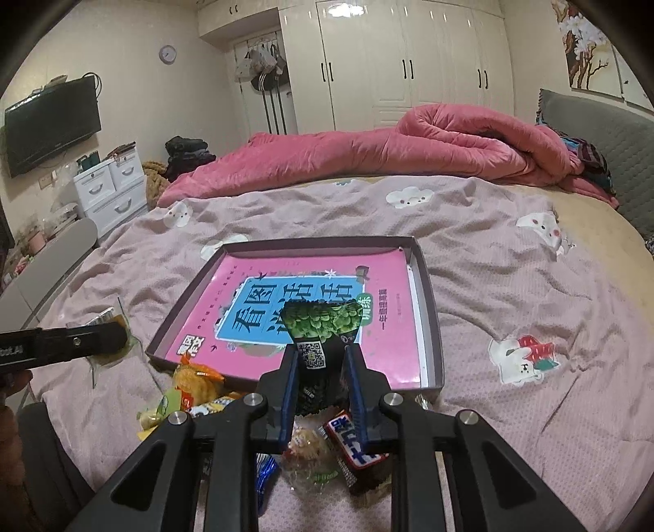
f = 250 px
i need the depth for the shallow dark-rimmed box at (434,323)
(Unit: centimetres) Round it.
22 cm
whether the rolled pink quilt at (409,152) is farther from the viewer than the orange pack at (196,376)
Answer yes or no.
yes
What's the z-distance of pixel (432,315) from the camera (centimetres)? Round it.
23 cm
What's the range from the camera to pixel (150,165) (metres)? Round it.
1.34 m
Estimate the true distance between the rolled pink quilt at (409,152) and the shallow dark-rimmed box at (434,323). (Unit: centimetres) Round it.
61 cm
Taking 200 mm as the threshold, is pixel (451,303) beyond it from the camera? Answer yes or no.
yes
